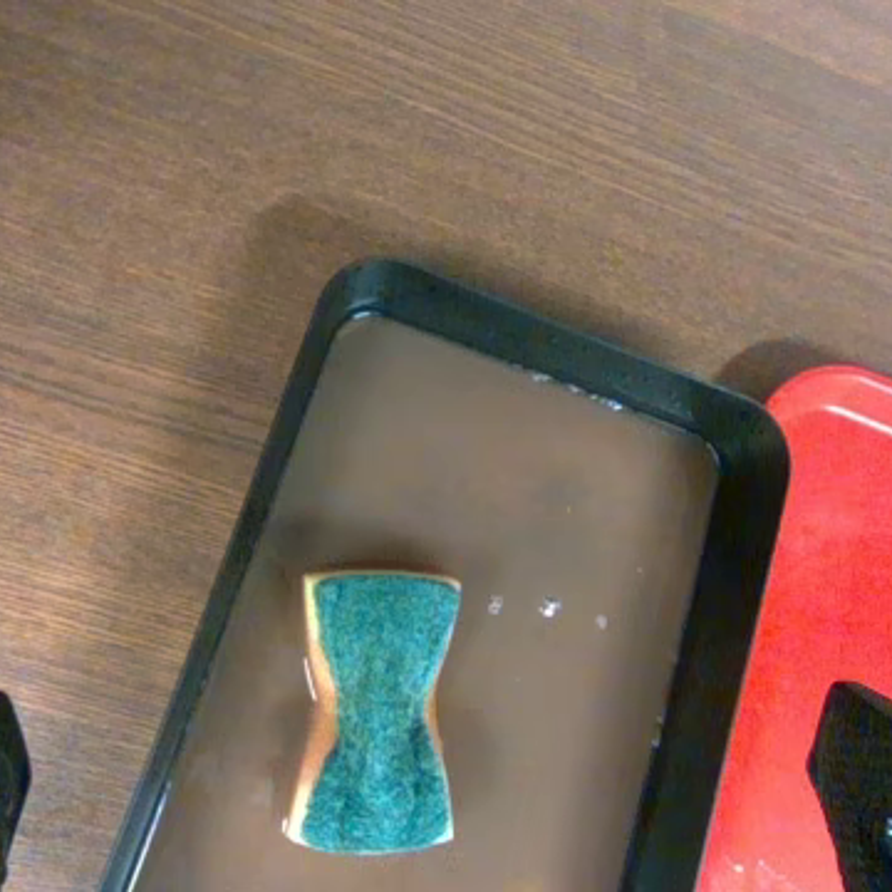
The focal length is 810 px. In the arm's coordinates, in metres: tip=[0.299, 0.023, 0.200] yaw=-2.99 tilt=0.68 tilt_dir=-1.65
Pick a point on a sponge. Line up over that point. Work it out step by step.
Sponge: at (370, 796)
Going straight down, the gripper lands at: (319, 654)
Gap right in the picture: about 0.017 m
Gap up in the picture: about -0.045 m
Picture right, in the arm's axes = (cos(yaw), sin(yaw)) = (cos(-2.99), sin(-2.99)) = (-0.989, -0.151)
Picture up, in the arm's axes = (-sin(yaw), cos(yaw)) = (0.151, -0.989)
Move = gap right * picture right + gap up * picture up = 0.017 * (-0.989, -0.151) + (-0.045) * (0.151, -0.989) = (-0.024, 0.042) m
Target = tip + move = (0.299, 0.023) + (-0.024, 0.042) = (0.275, 0.065) m
Distance to move = sqrt((-0.024)^2 + 0.042^2) = 0.048 m
Already lined up (within 0.02 m)? 0.048 >= 0.02, so no
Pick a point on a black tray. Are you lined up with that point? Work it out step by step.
Black tray: at (382, 286)
Going straight down, the gripper lands at: (319, 654)
Gap right in the picture: about 0.020 m
Gap up in the picture: about 0.135 m
Picture right, in the arm's axes = (cos(yaw), sin(yaw)) = (cos(-2.99), sin(-2.99)) = (-0.989, -0.151)
Picture up, in the arm's axes = (-sin(yaw), cos(yaw)) = (0.151, -0.989)
Move = gap right * picture right + gap up * picture up = 0.020 * (-0.989, -0.151) + 0.135 * (0.151, -0.989) = (0.001, -0.137) m
Target = tip + move = (0.299, 0.023) + (0.001, -0.137) = (0.300, -0.114) m
Distance to move = sqrt(0.001^2 + (-0.137)^2) = 0.137 m
Lined up (within 0.02 m)? 0.137 >= 0.02, so no
